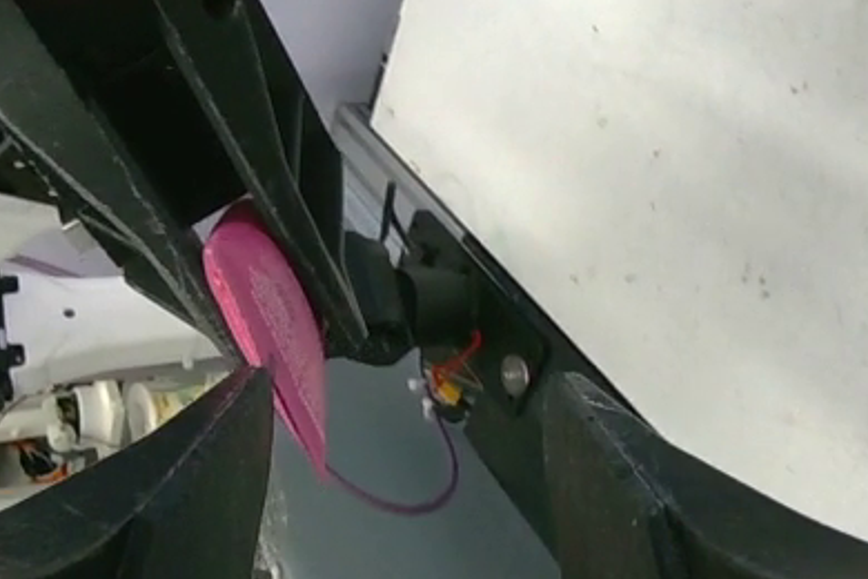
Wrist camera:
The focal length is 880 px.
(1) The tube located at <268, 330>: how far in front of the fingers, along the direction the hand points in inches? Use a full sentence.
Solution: Only counting the approach direction, the tube located at <268, 330> is forward of the fingertip plane by 0.7 in.
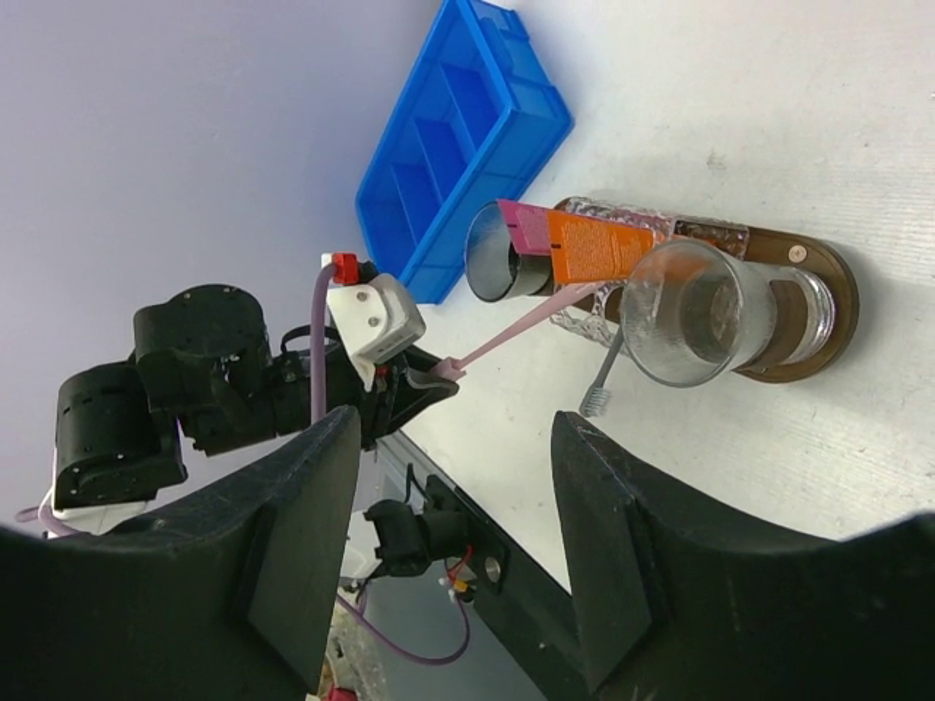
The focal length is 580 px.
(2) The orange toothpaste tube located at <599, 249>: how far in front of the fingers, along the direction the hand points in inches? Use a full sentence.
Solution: Only counting the approach direction, the orange toothpaste tube located at <599, 249> is forward of the fingertip plane by 7.7 in.
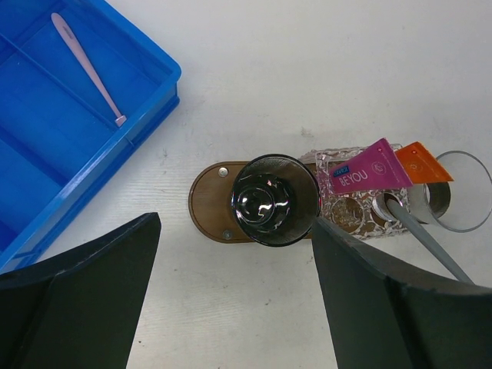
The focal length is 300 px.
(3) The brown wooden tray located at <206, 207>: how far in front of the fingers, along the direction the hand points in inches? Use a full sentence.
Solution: Only counting the approach direction, the brown wooden tray is forward of the fingertip plane by 5.1 in.
